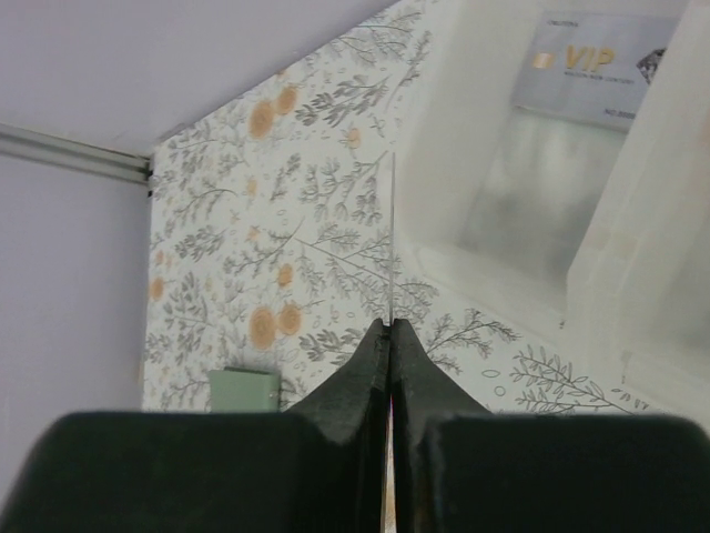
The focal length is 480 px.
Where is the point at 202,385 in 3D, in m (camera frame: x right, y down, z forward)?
(-0.156, 0.123, 0.507)

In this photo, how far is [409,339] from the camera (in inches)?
4.86

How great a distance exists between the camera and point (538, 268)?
26.2 cm

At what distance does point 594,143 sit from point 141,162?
0.63 meters

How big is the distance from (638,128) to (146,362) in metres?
0.59

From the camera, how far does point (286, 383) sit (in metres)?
0.41

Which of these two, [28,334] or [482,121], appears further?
[28,334]

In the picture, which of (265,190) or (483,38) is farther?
(265,190)

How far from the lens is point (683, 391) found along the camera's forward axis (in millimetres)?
178

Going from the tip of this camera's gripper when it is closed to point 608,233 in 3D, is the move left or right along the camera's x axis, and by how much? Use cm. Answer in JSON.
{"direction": "right", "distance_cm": 8.1}

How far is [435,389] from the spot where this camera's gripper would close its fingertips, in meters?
0.06

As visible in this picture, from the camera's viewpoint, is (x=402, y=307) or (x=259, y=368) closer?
(x=402, y=307)

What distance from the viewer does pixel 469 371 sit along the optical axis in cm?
28.9

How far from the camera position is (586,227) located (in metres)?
0.24

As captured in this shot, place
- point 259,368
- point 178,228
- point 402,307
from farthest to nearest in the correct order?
point 178,228
point 259,368
point 402,307

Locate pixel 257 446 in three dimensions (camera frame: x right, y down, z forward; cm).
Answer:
(-0.7, 1.2, 3.3)

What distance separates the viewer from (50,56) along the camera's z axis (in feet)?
1.49

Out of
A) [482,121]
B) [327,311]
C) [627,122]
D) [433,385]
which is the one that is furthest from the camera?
[327,311]

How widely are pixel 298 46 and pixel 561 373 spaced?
353 millimetres

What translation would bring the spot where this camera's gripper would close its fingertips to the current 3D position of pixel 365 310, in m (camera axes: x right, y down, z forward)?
(-0.003, 0.013, 0.207)

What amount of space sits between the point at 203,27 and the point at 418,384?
0.41m

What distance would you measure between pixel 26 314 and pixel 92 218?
0.15 m

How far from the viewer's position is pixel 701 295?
0.21 m

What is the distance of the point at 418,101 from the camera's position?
0.24m

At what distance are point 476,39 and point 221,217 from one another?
0.34 metres

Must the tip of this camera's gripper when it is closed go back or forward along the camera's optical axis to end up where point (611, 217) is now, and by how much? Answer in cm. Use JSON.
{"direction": "forward", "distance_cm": 1.9}

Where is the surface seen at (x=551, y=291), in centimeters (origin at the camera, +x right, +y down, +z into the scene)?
(10.5, 1.3, 24.8)
